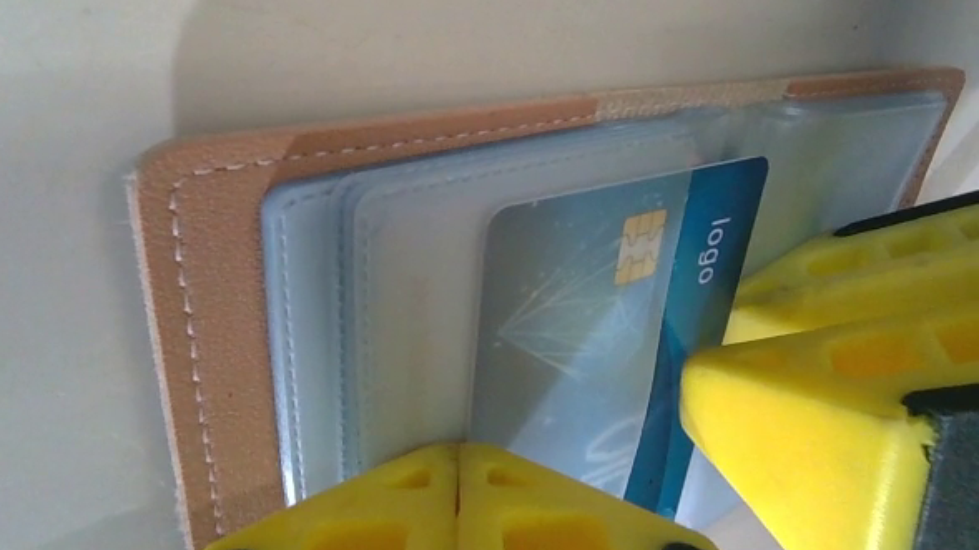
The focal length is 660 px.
<question>Operator question: how far should I jog the arm left/right and up/down to center on the card holder at pixel 206,338?
(1) right 2.7cm, up 3.2cm
(2) left 2.7cm, down 3.2cm
(3) right 2.7cm, down 3.2cm
(4) left 2.7cm, up 3.2cm</question>
<answer>(4)</answer>
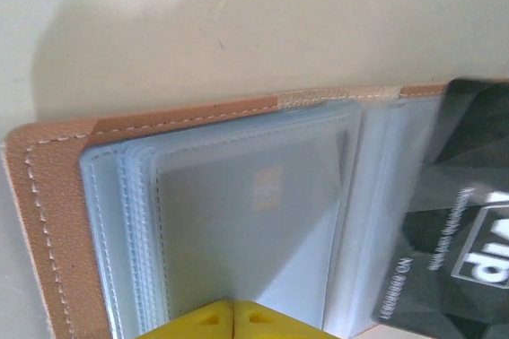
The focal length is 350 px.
<question>Operator question: how far should I jog the arm left/right and up/down to center on the card holder at pixel 48,206?
(1) right 3.4cm, down 4.1cm
(2) left 3.4cm, up 4.1cm
(3) right 3.4cm, up 4.1cm
(4) left 3.4cm, down 4.1cm</question>
<answer>(2)</answer>
